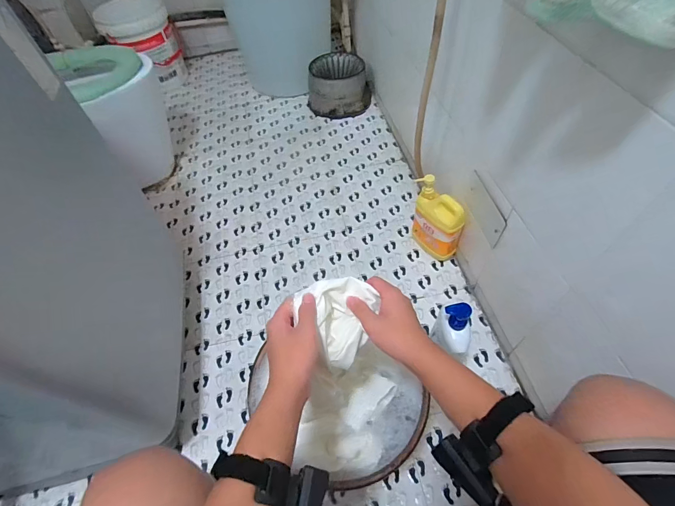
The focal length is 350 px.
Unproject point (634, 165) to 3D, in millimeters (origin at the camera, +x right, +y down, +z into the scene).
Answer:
(401, -118, 473)

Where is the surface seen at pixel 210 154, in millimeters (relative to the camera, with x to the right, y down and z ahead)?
(-539, -416, 1487)

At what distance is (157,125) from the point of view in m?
1.375

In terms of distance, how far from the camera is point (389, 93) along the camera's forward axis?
138.7 centimetres

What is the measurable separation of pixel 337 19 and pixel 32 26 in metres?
1.386

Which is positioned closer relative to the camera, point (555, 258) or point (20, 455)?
point (555, 258)

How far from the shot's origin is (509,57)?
64.0cm

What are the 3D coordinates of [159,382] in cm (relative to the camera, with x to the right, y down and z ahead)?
(-37.3, 27.1, 73.4)

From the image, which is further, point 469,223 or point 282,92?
point 282,92

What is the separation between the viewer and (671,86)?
0.400 m

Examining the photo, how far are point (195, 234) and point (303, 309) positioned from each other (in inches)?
35.61

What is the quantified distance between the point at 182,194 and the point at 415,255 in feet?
3.010

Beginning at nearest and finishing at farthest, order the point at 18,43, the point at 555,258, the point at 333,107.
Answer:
the point at 18,43 < the point at 555,258 < the point at 333,107

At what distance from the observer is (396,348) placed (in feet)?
1.373

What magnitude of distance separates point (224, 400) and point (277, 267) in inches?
16.23

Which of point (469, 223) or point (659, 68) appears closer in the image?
point (659, 68)

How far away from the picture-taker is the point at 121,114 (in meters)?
1.277

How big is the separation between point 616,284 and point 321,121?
1287 millimetres

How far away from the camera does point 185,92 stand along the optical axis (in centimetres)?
179.3

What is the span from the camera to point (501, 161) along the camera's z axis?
0.755m

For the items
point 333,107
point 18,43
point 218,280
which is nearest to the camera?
point 18,43

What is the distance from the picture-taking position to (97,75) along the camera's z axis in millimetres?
1182

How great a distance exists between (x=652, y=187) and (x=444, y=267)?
63.8 cm
